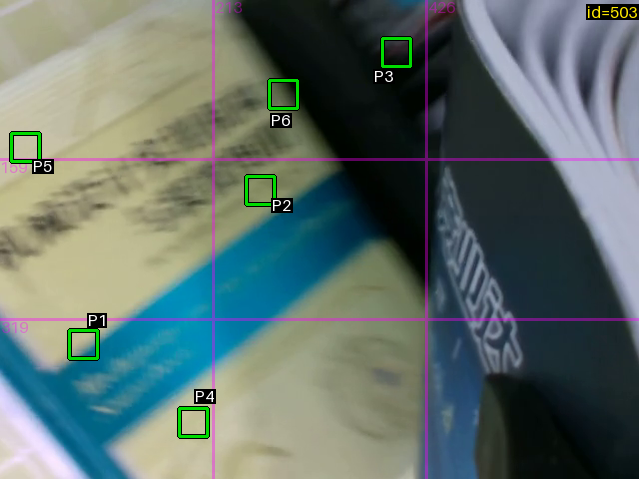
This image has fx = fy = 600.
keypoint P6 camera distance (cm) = 34.6
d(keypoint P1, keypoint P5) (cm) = 10.0
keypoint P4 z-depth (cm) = 29.8
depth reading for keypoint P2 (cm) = 33.1
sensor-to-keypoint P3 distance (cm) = 31.6
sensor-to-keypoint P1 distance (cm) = 28.9
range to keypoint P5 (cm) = 29.6
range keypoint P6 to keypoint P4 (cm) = 18.5
